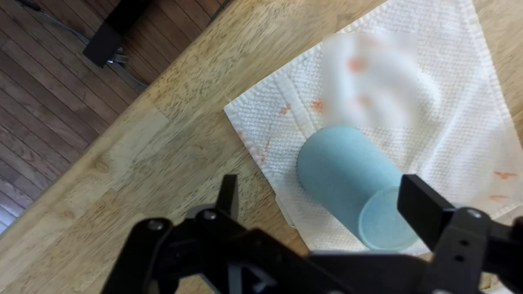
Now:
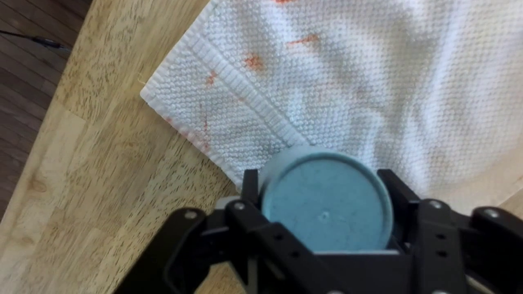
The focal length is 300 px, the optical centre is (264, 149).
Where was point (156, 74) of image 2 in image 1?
[243, 96]
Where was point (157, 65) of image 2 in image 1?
[246, 90]
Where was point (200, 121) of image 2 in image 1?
[265, 140]
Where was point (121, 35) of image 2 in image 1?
[225, 61]
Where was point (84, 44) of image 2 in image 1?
[190, 60]
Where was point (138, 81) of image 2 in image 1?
[226, 99]
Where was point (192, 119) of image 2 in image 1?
[259, 137]
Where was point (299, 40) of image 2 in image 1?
[355, 99]
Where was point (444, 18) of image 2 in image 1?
[451, 111]
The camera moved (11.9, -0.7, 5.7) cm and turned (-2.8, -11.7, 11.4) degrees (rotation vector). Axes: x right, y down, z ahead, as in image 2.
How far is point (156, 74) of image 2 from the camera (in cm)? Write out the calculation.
Match in image 1: (243, 96)
Lens distortion: small
Corrected for the turn = (243, 96) rotated by (2.8, 11.7, -11.4) degrees = (293, 80)
Shift in x = 293 − 156 = 137 px
Pixels from centre = 293 − 264 = 29 px
Depth = (focal length × move right − pixels from centre × move ahead) / shift = (300 × 11.9 − 29 × 5.7) / 137 = (3570 − 165.3) / 137 = 3404.7 / 137 = 24.9 cm
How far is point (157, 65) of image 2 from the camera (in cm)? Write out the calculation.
Match in image 1: (246, 90)
Lens distortion: small
Corrected for the turn = (246, 90) rotated by (2.8, 11.7, -11.4) degrees = (294, 73)
Shift in x = 294 − 157 = 137 px
Pixels from centre = 294 − 264 = 30 px
Depth = (focal length × move right − pixels from centre × move ahead) / shift = (300 × 11.9 − 30 × 5.7) / 137 = (3570 − 171) / 137 = 3399 / 137 = 24.8 cm
